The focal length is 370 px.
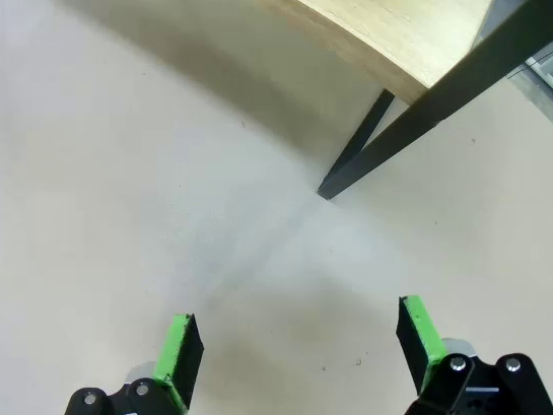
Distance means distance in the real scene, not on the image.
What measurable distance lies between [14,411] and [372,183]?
13.70 inches

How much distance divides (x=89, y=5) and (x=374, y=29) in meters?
0.285

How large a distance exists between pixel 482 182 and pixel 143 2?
1.092 feet

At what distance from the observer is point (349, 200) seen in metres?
0.264

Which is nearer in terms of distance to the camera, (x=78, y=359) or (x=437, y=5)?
(x=437, y=5)

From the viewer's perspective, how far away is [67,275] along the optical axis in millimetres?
234

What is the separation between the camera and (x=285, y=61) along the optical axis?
0.275 m

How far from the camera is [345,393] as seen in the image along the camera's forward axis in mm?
244

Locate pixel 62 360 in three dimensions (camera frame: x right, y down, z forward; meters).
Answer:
(-0.161, 0.115, 0.225)

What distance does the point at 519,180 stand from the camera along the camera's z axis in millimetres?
285

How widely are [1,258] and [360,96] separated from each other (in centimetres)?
31.5

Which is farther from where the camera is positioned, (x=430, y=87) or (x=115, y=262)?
(x=115, y=262)

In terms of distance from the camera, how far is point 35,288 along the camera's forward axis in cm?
23.0

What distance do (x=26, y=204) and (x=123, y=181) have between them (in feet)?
0.278

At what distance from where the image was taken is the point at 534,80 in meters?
1.352

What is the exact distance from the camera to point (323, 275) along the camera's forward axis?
0.254 meters

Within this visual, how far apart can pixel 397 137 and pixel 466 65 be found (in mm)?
52

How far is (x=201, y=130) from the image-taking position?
260mm

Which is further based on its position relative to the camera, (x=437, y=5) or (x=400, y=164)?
(x=400, y=164)

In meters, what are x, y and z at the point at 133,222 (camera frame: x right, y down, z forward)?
(-0.101, 0.011, 0.245)

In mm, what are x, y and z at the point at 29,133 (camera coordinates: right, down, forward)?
(-200, -59, 245)
